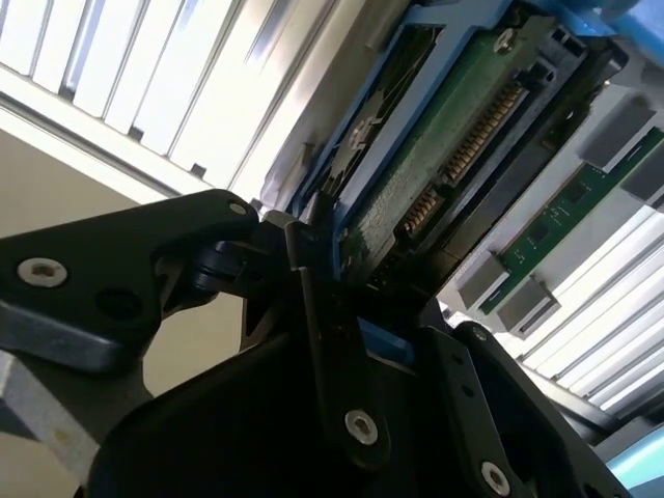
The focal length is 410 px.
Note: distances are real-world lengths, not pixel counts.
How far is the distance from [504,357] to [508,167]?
0.164 ft

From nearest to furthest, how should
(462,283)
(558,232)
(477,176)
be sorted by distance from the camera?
1. (477,176)
2. (558,232)
3. (462,283)

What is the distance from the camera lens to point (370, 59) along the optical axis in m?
0.210

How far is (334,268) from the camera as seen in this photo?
121 millimetres

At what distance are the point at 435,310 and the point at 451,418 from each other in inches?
1.83

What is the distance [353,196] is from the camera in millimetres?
137

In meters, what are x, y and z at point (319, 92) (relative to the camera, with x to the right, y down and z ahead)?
(-0.006, -0.084, 0.223)

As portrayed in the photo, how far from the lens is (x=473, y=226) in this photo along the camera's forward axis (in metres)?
0.105

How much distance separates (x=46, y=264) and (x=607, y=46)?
0.382ft

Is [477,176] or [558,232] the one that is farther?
[558,232]

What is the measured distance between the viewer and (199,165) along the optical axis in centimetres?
25.9

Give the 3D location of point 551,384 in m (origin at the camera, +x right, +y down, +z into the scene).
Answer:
(0.183, 0.114, 0.338)

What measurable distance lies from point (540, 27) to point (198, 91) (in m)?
0.194

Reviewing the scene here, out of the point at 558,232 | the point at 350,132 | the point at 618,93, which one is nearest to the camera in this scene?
the point at 350,132

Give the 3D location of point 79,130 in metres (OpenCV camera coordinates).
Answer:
(-0.155, -0.072, 0.252)

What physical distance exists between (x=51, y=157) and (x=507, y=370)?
0.285 metres

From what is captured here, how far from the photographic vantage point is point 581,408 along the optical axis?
350 millimetres

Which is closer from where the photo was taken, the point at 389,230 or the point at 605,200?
the point at 389,230

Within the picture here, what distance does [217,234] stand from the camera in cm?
10.2

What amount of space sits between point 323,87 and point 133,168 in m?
0.135

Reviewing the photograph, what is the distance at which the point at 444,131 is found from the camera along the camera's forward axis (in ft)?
0.347

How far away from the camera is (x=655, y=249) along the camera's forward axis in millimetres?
267

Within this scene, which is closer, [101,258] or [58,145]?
[101,258]
